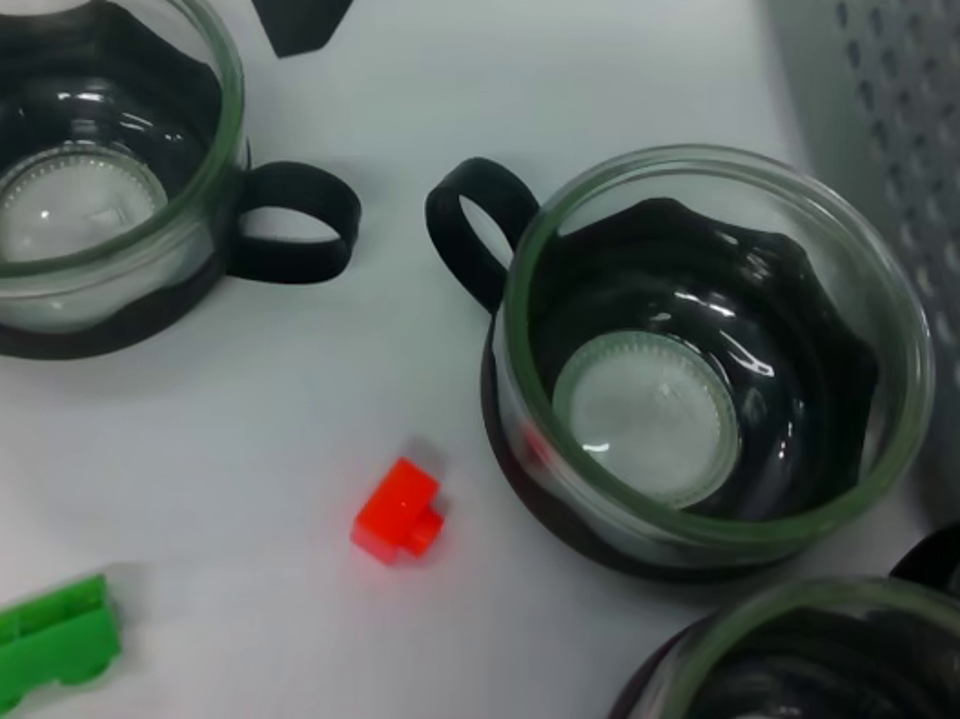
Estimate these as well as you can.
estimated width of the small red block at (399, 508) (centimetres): 1.5
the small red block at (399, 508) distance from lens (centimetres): 20.7
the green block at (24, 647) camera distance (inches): 7.5
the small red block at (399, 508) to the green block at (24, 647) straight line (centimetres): 6.9
